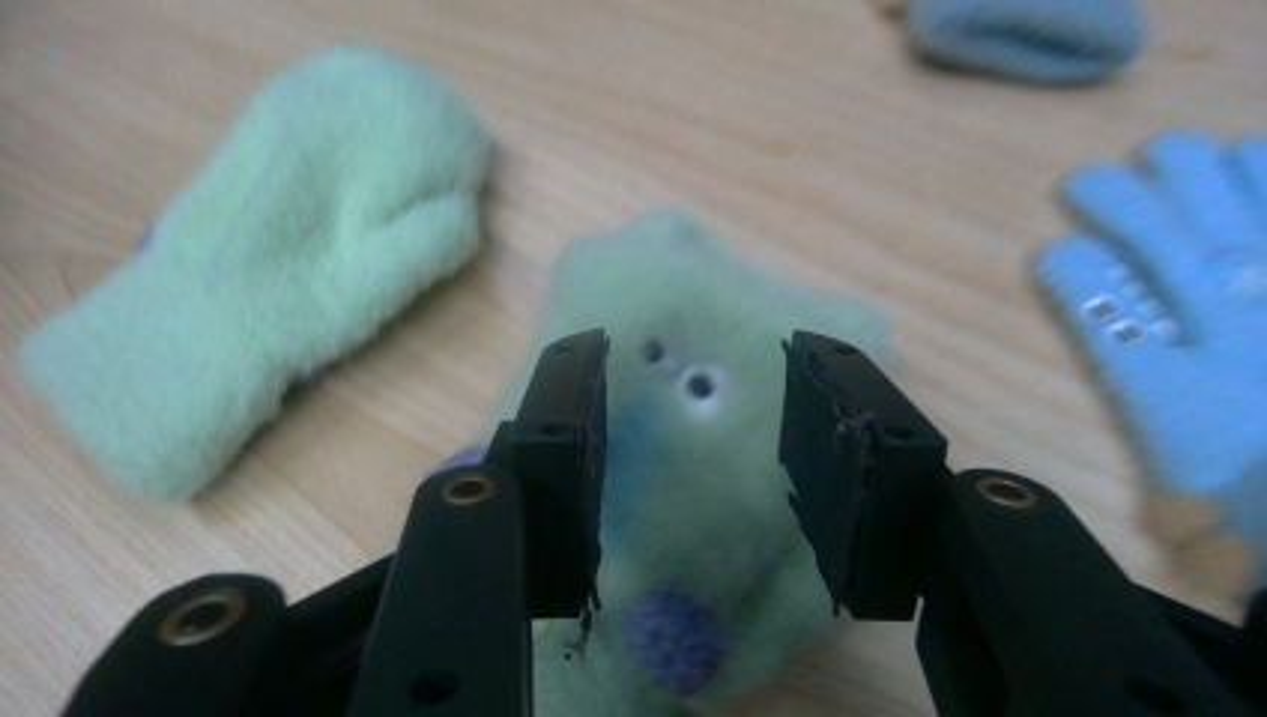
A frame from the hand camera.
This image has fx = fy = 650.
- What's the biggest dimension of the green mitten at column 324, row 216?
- About 10.7 cm.
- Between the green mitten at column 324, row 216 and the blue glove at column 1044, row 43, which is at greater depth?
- The blue glove.
